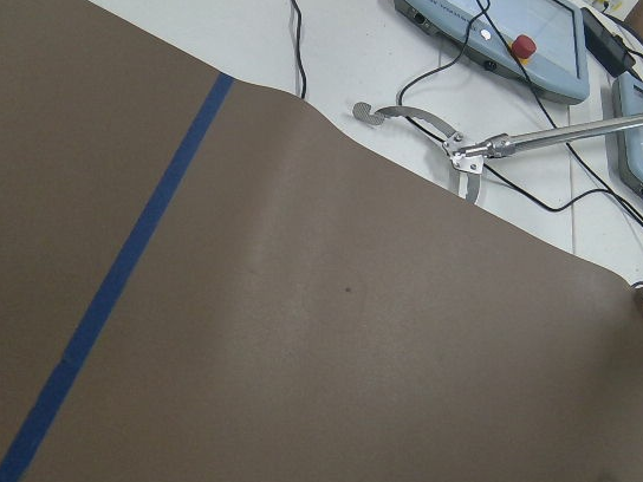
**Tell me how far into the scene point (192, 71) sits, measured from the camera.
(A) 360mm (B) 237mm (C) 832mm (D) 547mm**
A

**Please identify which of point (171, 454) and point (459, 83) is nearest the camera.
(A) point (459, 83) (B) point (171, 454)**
B

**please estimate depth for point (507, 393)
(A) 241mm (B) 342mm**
B

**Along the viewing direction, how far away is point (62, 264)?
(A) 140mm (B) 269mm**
B

